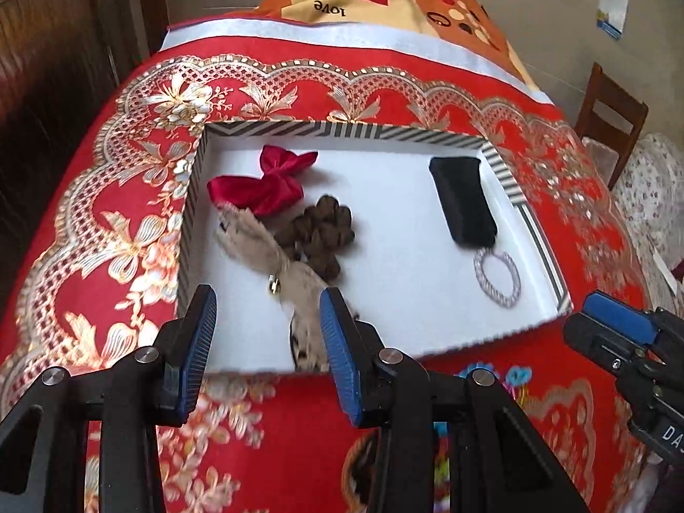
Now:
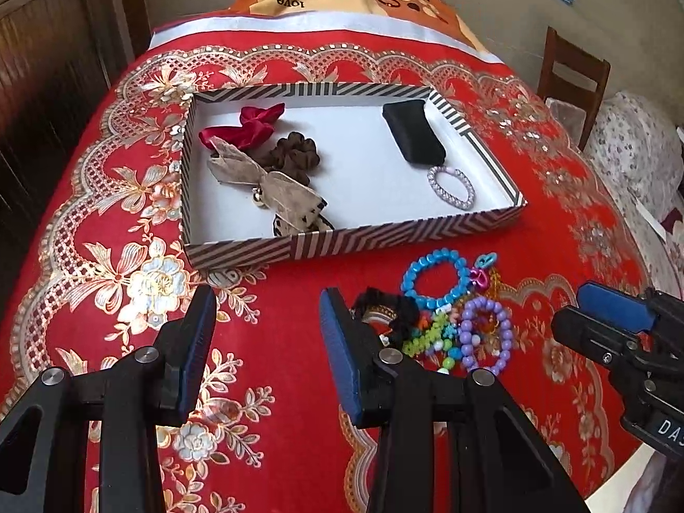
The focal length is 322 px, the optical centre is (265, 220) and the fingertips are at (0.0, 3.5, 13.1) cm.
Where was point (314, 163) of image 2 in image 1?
[347, 241]
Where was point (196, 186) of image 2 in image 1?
[199, 257]
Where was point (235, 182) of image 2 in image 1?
[248, 264]
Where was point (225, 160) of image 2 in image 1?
[237, 237]
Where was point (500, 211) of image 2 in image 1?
[547, 322]
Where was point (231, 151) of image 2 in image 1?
[246, 224]
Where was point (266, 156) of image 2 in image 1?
[289, 227]
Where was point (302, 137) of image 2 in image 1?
[336, 204]
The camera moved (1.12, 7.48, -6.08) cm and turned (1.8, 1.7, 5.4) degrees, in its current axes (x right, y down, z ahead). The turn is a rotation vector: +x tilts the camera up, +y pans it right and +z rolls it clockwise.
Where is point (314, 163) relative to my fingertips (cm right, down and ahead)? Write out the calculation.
Same point in image 1: (347, 241)
Lens distortion: small
With the camera's turn undone = (347, 241) rotated by (-1.8, -1.7, -5.4) degrees = (339, 244)
Shift in y = 244 - 163 = 81 px
Pixels from centre = 244 - 220 = 24 px
Depth = (focal length * move down - pixels from centre * move ahead) / shift = (322 * 7.48 - 24 * (-6.08)) / 81 = (2408.56 - (-145.92)) / 81 = 2554.48 / 81 = 31.5 cm
Right of the camera: about 4.8 cm
Down from the camera: about -5.8 cm
From the fingertips = (right, down, depth) - fingertips = (4.8, -5.8, 31.5) - (0.0, 3.5, 13.1) = (4.8, -9.3, 18.4) cm
Between the fingers? no
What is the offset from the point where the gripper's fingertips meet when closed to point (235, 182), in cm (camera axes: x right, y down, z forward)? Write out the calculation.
Same point in image 1: (248, 264)
Lens distortion: small
With the camera's turn undone = (248, 264) rotated by (-1.8, -1.7, -5.4) degrees = (243, 276)
Shift in y = 276 - 182 = 94 px
Pixels from centre = 276 - 220 = 56 px
Depth = (focal length * move down - pixels from centre * move ahead) / shift = (322 * 7.48 - 56 * (-6.08)) / 94 = (2408.56 - (-340.48)) / 94 = 2749.04 / 94 = 29.2 cm
Right of the camera: about -2.8 cm
Down from the camera: about -3.6 cm
From the fingertips = (right, down, depth) - fingertips = (-2.8, -3.6, 29.2) - (0.0, 3.5, 13.1) = (-2.8, -7.1, 16.1) cm
Between the fingers? no
